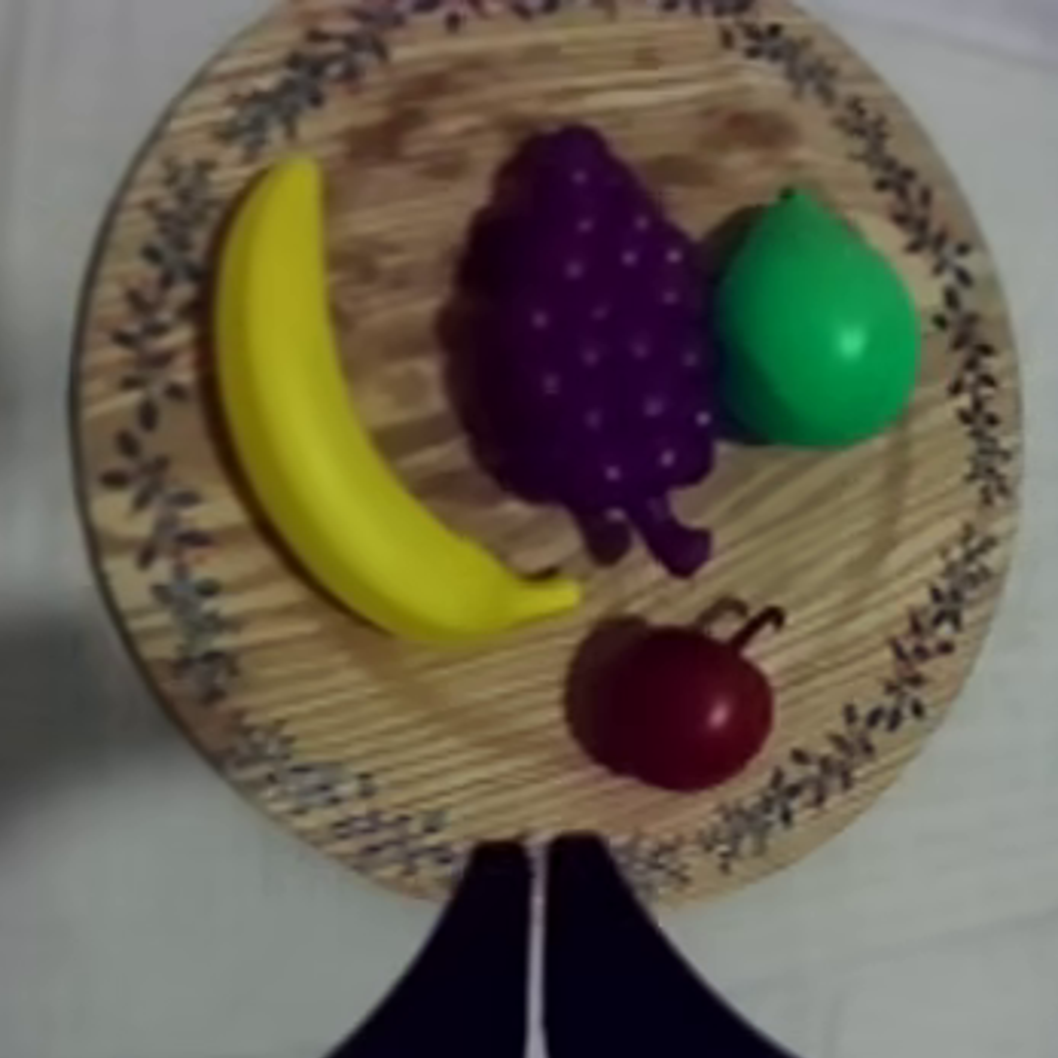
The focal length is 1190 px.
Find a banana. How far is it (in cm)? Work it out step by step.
Pixel: (400, 571)
Edge pixels: (230, 240), (475, 637)
Span in pixels = sqrt((475 - 230)**2 + (637 - 240)**2) = 467 px
Actual span ~ 13.4 cm
Depth = focal length * actual span / span in pixels = 1190 * 13.4 / 467 = 34.1 cm
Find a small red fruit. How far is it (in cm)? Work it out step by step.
Pixel: (687, 699)
Edge pixels: (599, 688), (773, 703)
Span in pixels = sqrt((773 - 599)**2 + (703 - 688)**2) = 175 px
Actual span ~ 5.3 cm
Depth = focal length * actual span / span in pixels = 1190 * 5.3 / 175 = 36.0 cm
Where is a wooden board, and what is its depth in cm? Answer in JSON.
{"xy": [394, 742], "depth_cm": 35.8}
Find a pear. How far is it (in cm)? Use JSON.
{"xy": [815, 300], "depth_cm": 33.6}
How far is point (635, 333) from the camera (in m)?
0.326
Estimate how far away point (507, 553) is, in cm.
36.9
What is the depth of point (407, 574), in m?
0.330
